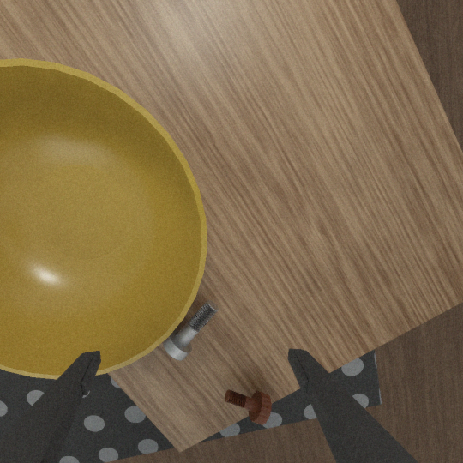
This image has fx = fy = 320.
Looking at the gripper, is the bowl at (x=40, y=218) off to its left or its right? Looks like left.
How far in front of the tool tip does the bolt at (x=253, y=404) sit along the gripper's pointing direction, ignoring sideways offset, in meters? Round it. It's 0.13 meters.
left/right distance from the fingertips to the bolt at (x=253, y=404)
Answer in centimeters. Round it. For the bolt at (x=253, y=404): 5 centimeters to the right.
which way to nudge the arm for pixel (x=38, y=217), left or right For pixel (x=38, y=217), it's left.
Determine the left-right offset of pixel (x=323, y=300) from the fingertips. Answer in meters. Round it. 0.10 meters to the right to line up with pixel (x=323, y=300).
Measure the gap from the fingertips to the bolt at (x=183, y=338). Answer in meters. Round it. Around 0.15 meters, I'd say.
